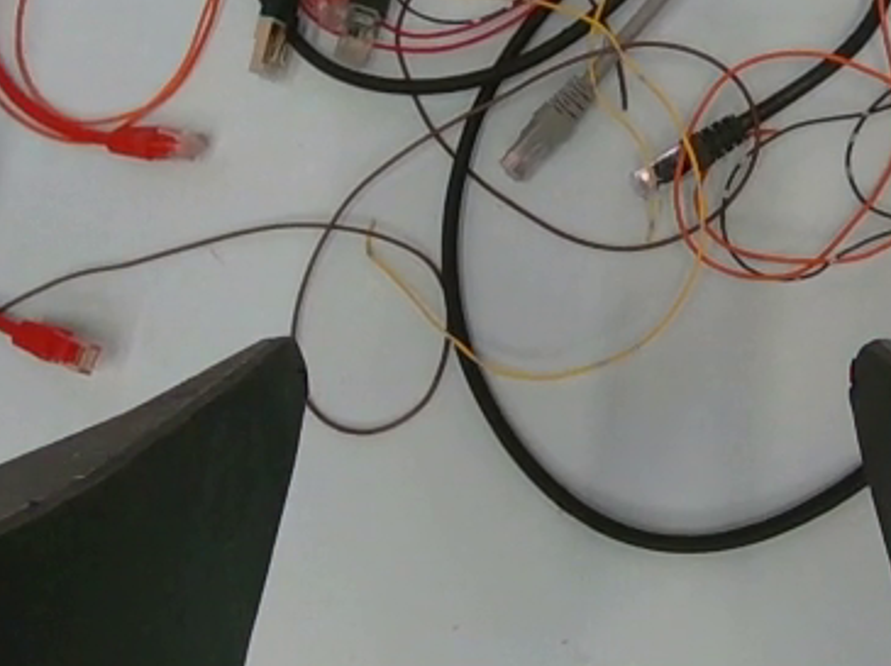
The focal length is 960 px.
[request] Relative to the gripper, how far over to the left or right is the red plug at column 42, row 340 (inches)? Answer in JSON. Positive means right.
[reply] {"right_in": -8.2}
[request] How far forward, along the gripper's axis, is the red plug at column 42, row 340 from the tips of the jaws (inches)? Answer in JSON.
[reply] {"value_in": 4.9}
